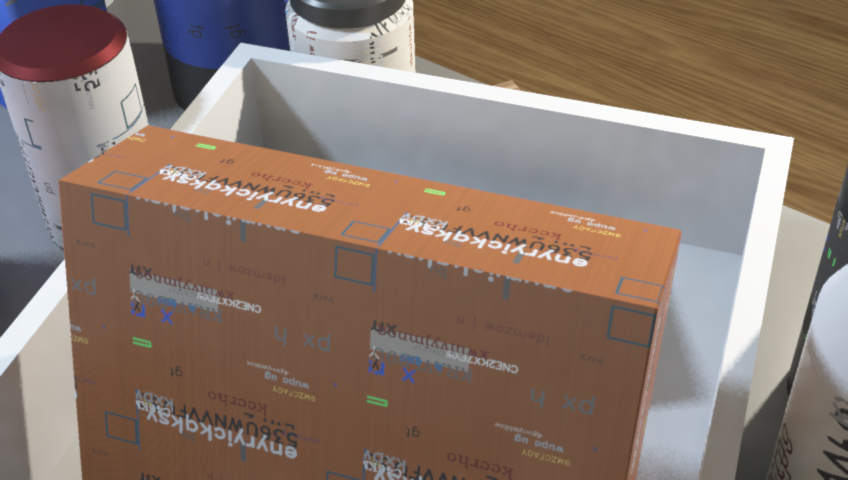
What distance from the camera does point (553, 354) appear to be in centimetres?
37.3

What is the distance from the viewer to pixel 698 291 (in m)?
0.598

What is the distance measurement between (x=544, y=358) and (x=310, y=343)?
8.3 cm

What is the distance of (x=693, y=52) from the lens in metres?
2.179

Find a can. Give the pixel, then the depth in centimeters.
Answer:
(68, 94), 55.8 centimeters

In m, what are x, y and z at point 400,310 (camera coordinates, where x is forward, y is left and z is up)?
(0.385, 0.008, -0.023)

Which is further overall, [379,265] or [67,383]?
[67,383]

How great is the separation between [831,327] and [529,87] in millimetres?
1736

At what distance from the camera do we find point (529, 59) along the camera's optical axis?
2176 mm

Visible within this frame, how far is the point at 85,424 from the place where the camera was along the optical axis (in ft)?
1.486

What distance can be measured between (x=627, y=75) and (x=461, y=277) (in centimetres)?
182.1

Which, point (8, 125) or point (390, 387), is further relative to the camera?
point (8, 125)

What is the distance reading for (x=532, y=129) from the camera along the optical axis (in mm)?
607

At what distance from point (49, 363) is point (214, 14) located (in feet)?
0.814

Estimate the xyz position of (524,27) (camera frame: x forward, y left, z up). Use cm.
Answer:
(225.8, -19.5, 41.2)

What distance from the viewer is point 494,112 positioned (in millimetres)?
608

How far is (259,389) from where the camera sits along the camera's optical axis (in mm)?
418

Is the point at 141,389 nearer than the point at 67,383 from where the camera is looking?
Yes
